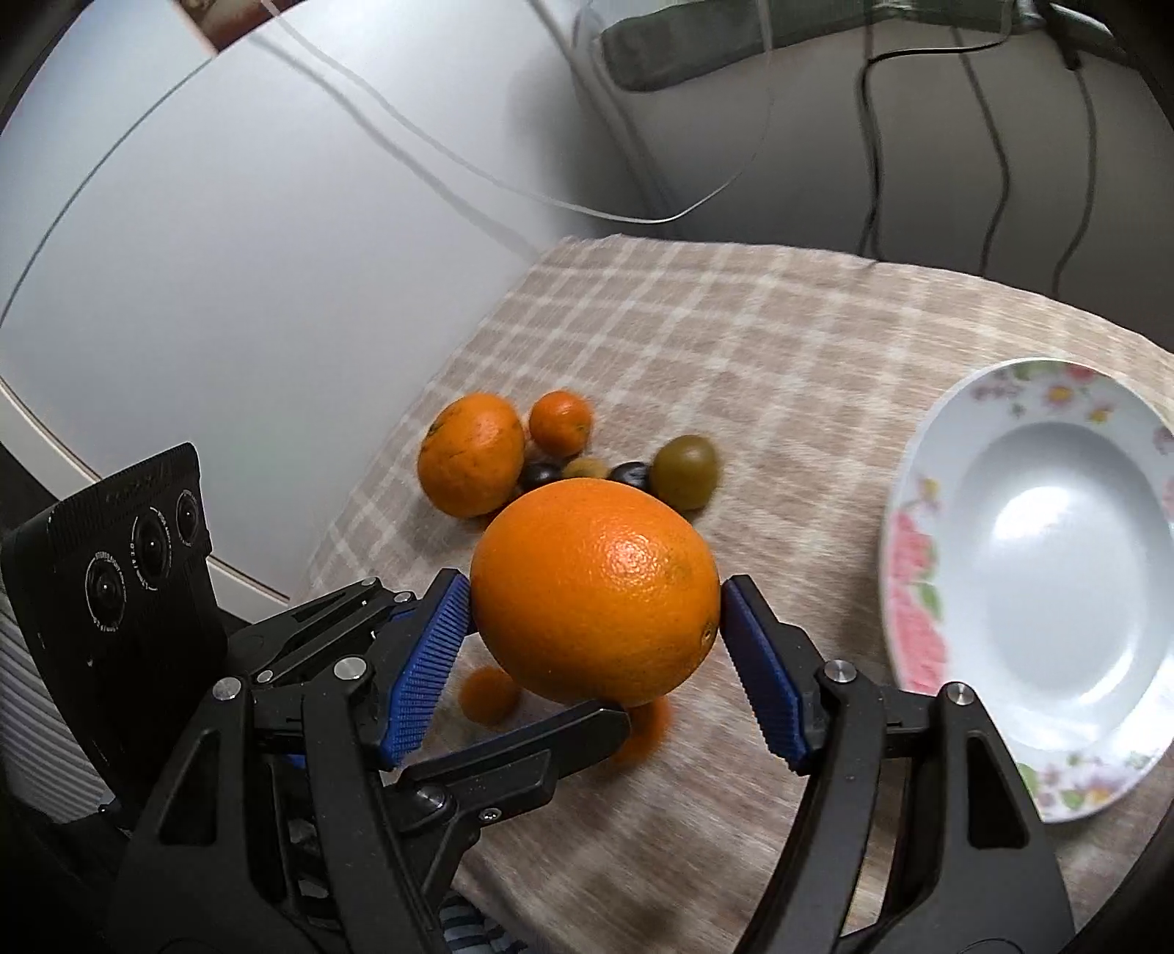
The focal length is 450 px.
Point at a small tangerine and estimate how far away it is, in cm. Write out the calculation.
Location: (562, 423)
Edges: (551, 457), (569, 390)
Size in pixels = √((569 − 551)² + (457 − 390)²) = 69 px
True size ≈ 3.9 cm
Distance = focal length × true size ÷ size in pixels = 450 × 3.9 ÷ 69 = 25.4 cm
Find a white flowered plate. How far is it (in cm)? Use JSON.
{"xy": [910, 558], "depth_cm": 12.3}
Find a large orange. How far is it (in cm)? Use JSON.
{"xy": [595, 588], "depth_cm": 9.6}
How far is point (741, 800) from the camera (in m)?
0.124
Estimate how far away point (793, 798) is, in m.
0.116
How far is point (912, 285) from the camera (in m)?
0.213
